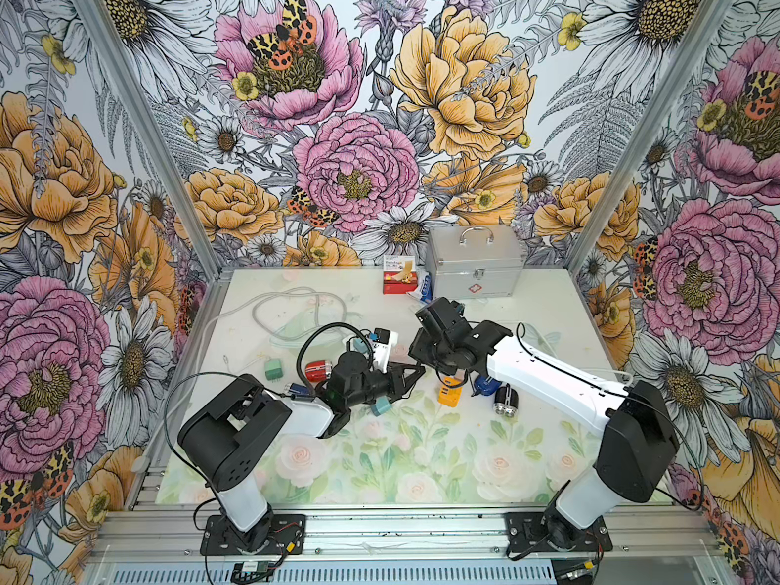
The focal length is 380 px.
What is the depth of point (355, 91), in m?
0.862
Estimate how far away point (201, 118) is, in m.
0.901
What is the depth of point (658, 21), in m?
0.761
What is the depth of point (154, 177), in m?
0.952
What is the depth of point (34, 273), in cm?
61.8
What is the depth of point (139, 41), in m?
0.779
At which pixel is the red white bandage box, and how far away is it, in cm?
(400, 274), 117.5 cm
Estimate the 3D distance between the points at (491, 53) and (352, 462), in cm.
94.6
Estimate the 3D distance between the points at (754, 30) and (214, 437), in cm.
111.0
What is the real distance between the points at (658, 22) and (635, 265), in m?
0.528
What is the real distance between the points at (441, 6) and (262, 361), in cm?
90.2
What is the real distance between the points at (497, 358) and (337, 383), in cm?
30.0
